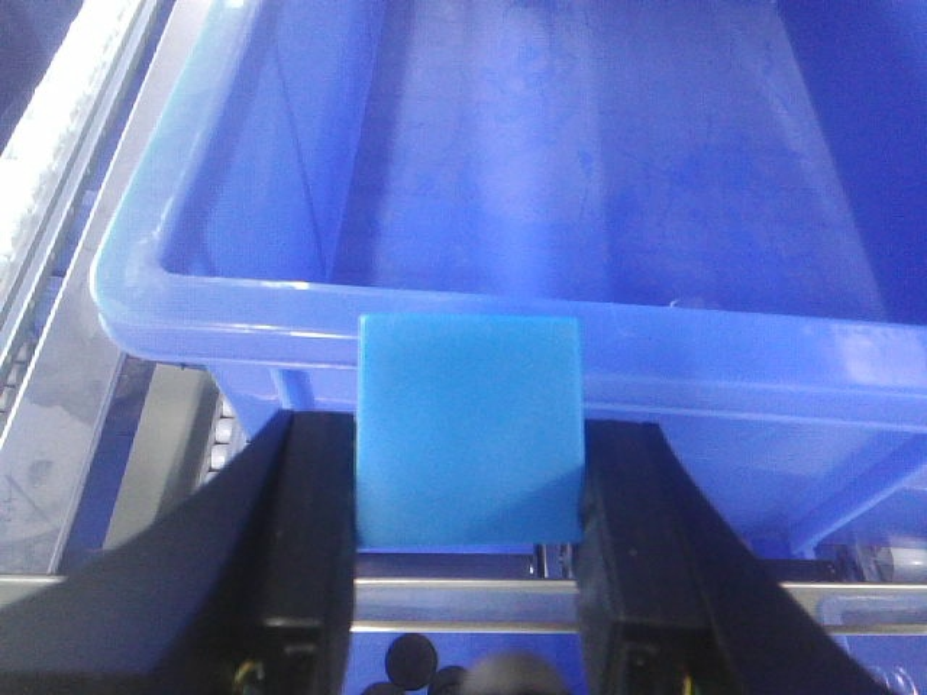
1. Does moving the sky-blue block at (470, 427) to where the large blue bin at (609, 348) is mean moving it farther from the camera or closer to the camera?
farther
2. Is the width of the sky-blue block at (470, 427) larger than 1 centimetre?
yes
